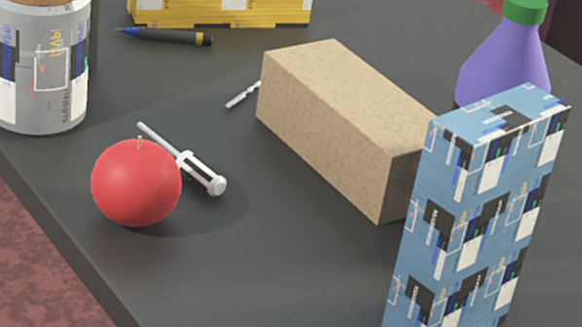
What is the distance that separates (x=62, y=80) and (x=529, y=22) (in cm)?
37.7

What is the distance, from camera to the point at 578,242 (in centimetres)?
93.0

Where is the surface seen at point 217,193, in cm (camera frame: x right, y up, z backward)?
(-5.9, -2.4, -90.9)

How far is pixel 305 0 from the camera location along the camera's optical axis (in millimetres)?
1176

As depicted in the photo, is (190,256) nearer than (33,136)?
Yes

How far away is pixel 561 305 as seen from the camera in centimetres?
85.7

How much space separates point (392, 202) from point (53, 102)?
0.941ft

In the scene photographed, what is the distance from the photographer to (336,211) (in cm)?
92.0

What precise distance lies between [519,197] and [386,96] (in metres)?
0.23

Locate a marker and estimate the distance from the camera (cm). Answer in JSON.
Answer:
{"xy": [169, 35], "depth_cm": 111.8}

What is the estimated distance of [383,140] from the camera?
89.4 cm

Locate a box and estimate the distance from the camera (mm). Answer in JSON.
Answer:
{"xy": [219, 0], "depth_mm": 1148}

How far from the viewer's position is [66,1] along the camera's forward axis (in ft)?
2.93

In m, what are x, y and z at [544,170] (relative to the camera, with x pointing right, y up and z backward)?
(0.167, -0.005, -0.751)

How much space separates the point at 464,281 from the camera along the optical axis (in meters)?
0.75

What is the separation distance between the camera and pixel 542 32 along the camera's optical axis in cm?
256.8

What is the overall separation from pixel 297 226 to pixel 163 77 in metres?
0.25

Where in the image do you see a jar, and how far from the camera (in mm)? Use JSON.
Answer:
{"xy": [37, 43], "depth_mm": 899}
